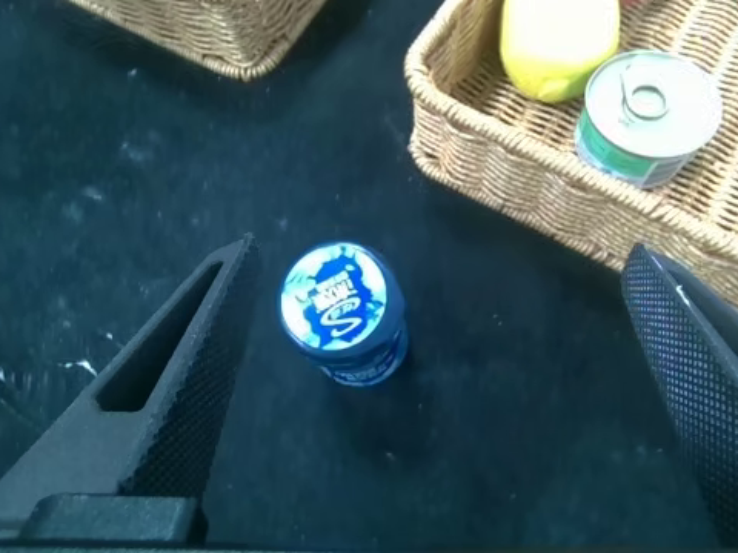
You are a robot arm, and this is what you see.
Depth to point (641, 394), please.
Its depth is about 238 millimetres.
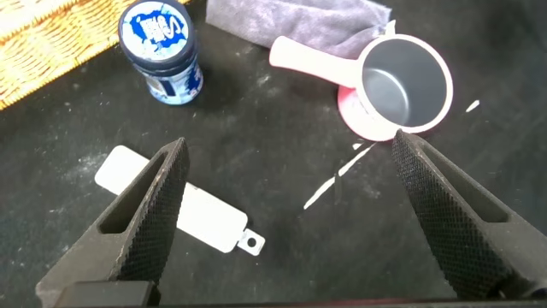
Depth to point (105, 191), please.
Its depth is about 231 millimetres.
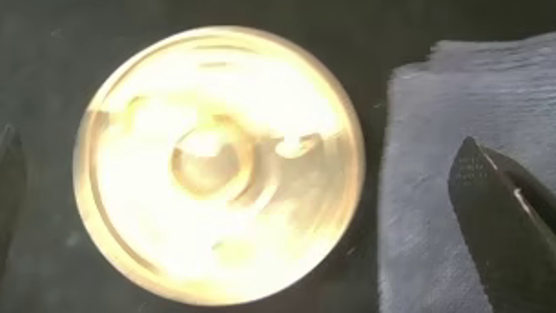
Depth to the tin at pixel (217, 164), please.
Its depth is about 137 millimetres.
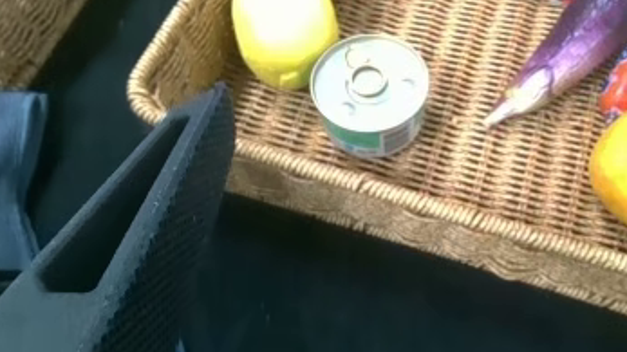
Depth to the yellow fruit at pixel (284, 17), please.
Its depth is about 335 millimetres.
